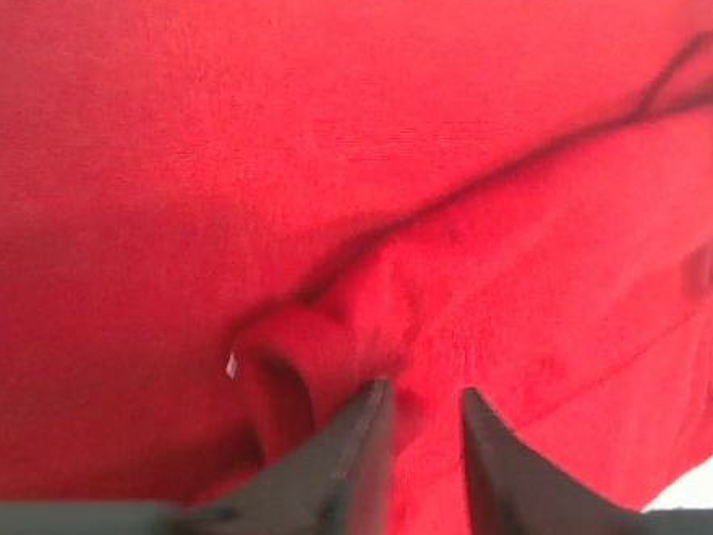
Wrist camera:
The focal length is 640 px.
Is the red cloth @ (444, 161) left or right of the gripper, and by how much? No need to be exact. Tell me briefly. Should be 6 millimeters right.
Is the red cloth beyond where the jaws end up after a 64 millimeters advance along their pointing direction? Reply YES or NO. NO
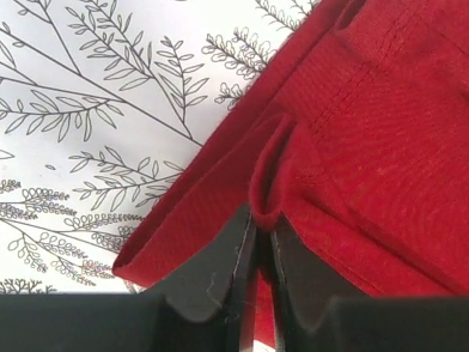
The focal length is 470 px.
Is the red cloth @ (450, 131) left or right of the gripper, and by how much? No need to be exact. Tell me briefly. Should be 69 millimeters right.
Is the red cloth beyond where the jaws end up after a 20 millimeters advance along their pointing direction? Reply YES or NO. YES
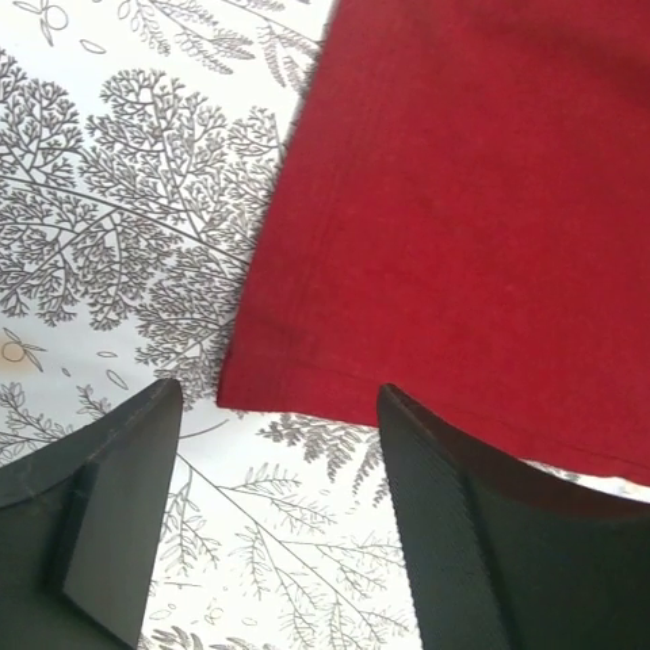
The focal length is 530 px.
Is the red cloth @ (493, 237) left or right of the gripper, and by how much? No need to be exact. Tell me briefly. Should be 78 millimeters right.
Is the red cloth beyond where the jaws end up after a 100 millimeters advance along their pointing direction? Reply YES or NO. NO
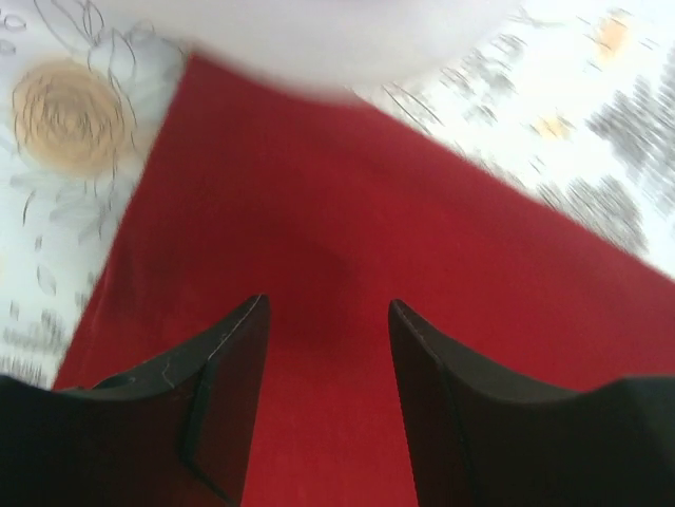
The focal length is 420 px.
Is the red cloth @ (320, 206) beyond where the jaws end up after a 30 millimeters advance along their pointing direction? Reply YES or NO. YES
